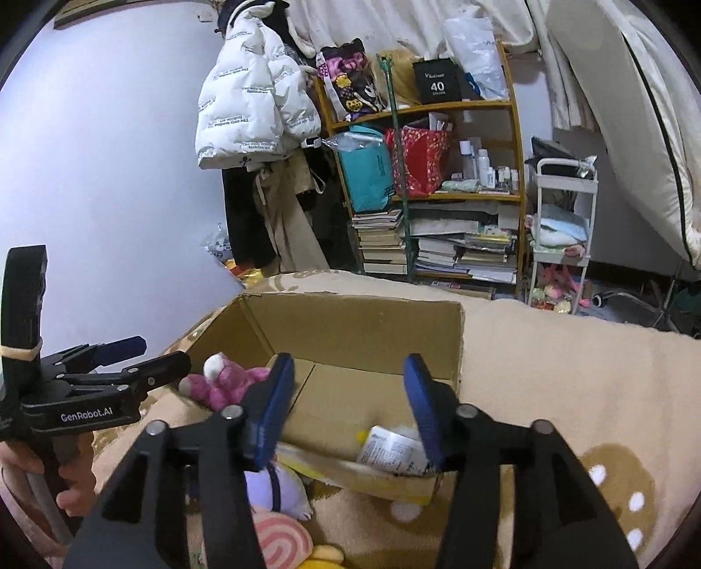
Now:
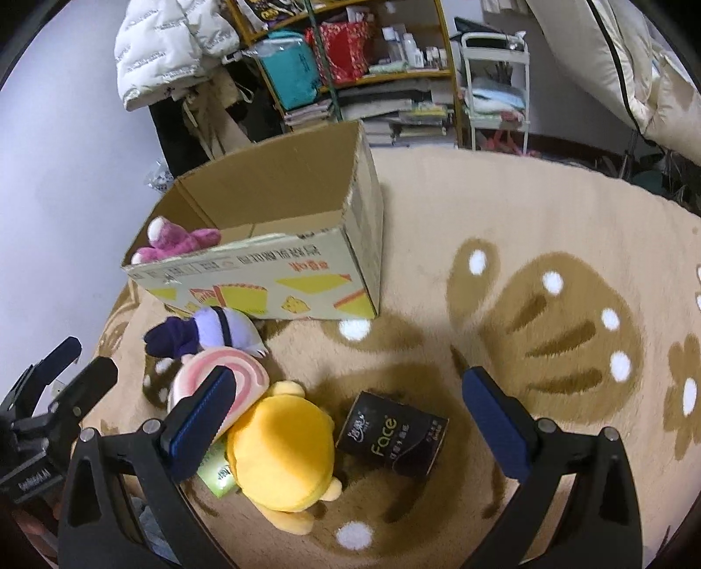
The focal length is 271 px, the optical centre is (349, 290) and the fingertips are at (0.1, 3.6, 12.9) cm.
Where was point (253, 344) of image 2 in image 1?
[300, 506]
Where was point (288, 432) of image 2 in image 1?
out of view
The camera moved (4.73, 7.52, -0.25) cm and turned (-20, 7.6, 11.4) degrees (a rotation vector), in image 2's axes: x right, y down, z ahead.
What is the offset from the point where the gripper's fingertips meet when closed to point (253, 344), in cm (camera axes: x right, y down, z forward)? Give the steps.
Same point in image 1: (300, 506)
Lens distortion: too large to triangulate
Estimated depth ≈ 22.6 cm
Right of the camera ≈ -8.5 cm
Down from the camera ≈ 4.8 cm
Offset = (right, down, depth) - fingertips = (-8.5, 4.8, 22.6) - (0.1, 3.6, 12.9) = (-8.6, 1.2, 9.7) cm
Between the fingers? no
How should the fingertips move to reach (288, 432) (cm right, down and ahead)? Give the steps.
Same point in image 1: out of view, so can't triangulate
Estimated depth ≈ 16.1 cm
Right of the camera ≈ -4.0 cm
Down from the camera ≈ 9.6 cm
Offset = (right, down, depth) - fingertips = (-4.0, 9.6, 16.1) - (0.1, 3.6, 12.9) = (-4.1, 6.0, 3.2) cm
Between the fingers? no
